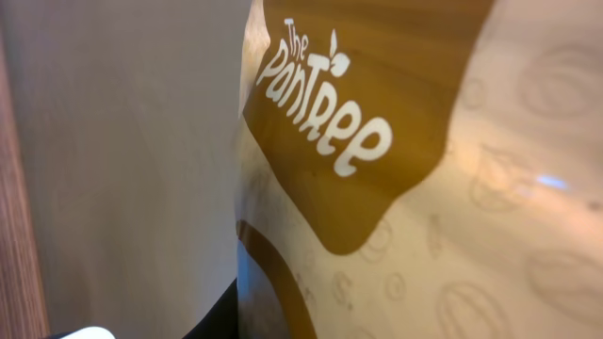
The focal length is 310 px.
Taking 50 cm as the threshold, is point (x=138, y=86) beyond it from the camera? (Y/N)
N.
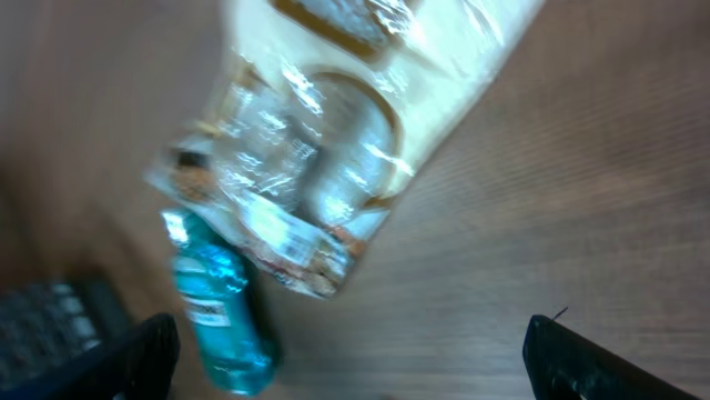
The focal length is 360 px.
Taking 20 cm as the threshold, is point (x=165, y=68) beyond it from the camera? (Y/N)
Y.
